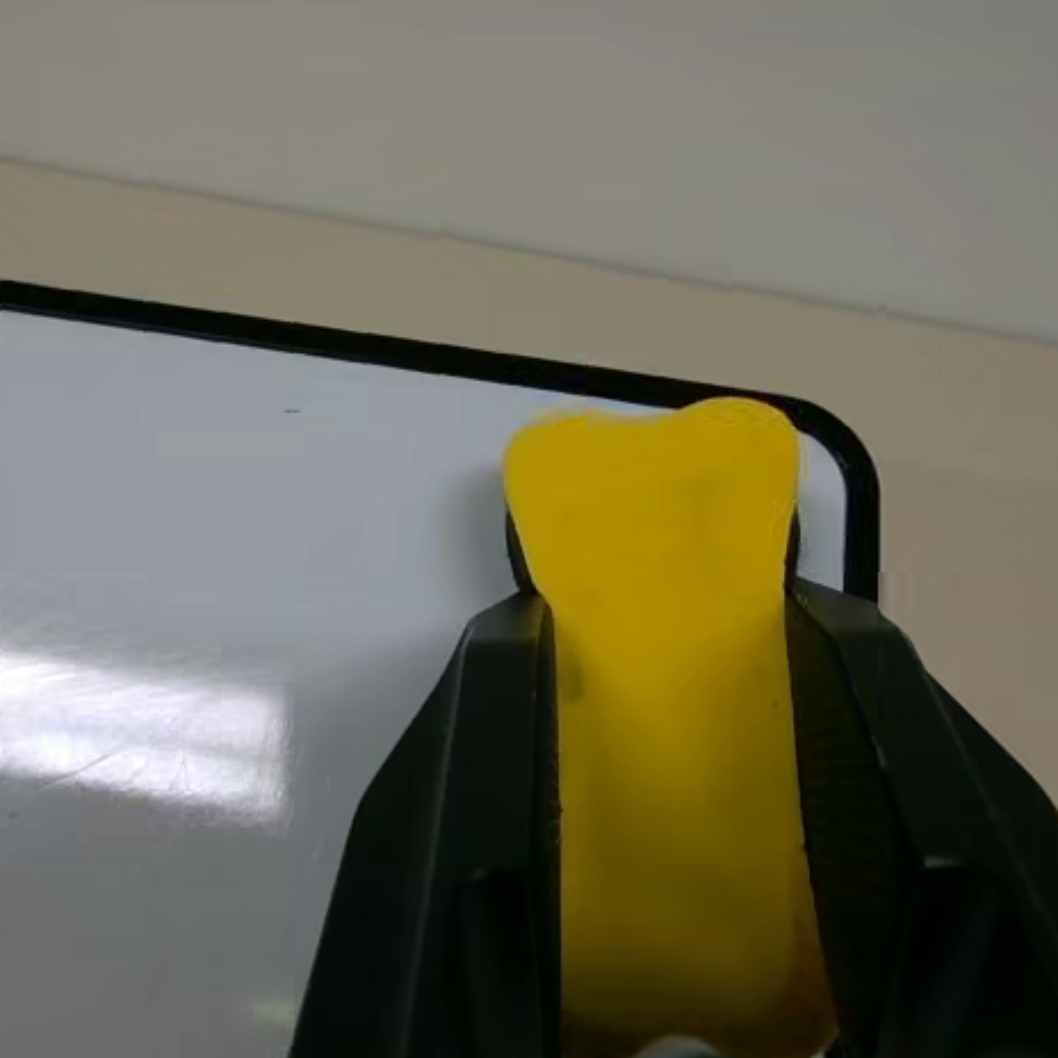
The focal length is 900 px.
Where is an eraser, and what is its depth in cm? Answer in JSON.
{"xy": [666, 744], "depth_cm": 9.1}
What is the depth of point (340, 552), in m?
0.12
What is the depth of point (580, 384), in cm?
14.8
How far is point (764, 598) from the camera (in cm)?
9.8
